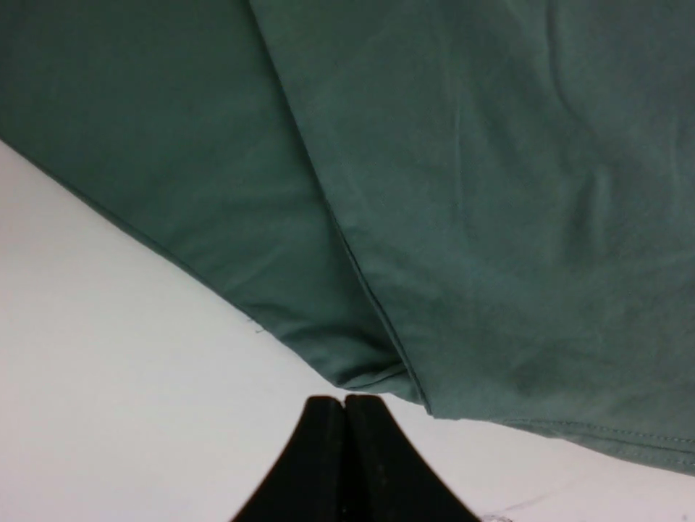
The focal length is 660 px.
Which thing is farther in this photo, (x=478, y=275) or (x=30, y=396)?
(x=30, y=396)

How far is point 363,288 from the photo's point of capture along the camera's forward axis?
228mm

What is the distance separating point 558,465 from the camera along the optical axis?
0.216 metres

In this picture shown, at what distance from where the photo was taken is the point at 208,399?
0.813 feet

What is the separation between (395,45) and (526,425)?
134 millimetres

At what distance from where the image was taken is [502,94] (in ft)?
0.711

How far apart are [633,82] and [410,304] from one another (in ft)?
0.321

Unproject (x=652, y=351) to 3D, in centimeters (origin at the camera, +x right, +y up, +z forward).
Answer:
(9.4, -2.8, 20.8)

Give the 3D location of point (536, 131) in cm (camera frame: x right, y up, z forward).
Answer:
(6.1, 4.1, 21.4)

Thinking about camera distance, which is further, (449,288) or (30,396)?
(30,396)

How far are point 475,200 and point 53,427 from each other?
191mm

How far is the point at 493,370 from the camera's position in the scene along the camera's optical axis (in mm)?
218

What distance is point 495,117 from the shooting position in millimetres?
218

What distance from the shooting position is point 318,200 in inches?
9.26

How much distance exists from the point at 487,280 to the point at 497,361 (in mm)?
27

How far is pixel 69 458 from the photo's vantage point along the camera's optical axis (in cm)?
26.4

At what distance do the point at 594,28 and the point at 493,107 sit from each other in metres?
0.037

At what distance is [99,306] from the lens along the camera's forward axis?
259 millimetres

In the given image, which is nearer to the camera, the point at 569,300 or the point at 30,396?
the point at 569,300

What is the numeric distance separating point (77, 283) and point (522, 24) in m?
0.191

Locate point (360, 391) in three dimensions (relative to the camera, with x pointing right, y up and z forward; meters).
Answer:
(0.005, -0.046, 0.231)
